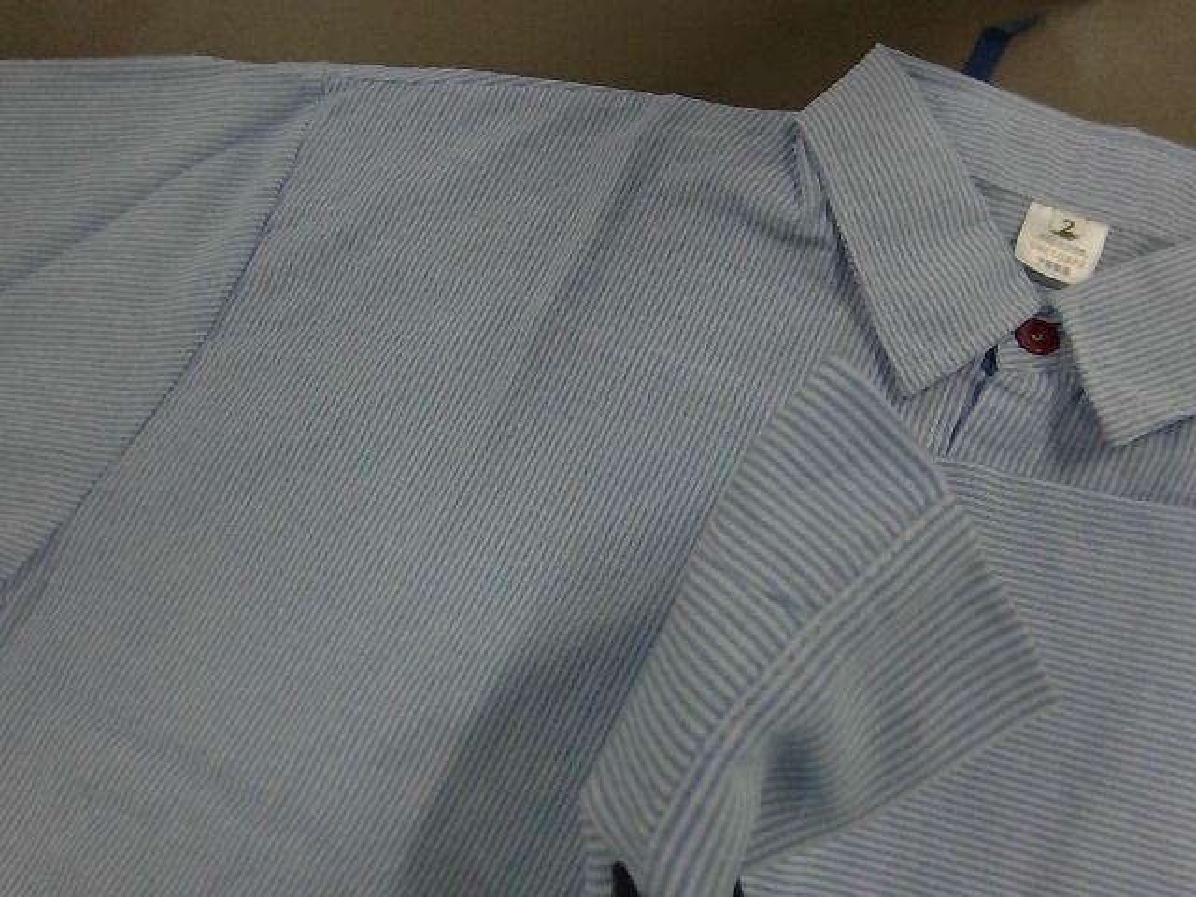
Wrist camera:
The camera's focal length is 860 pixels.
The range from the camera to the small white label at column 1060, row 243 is 28.2 cm.
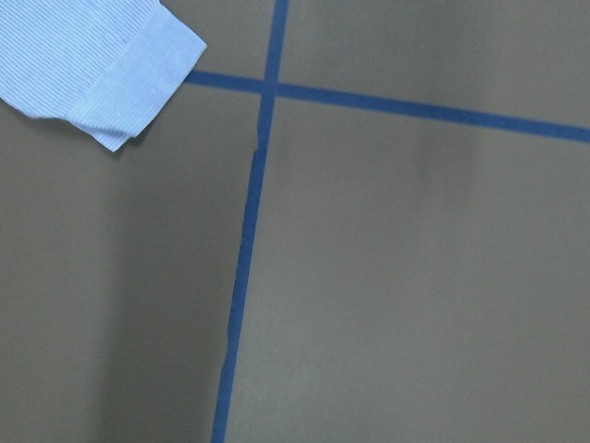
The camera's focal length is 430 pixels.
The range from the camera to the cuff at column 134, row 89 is 30.3 cm.
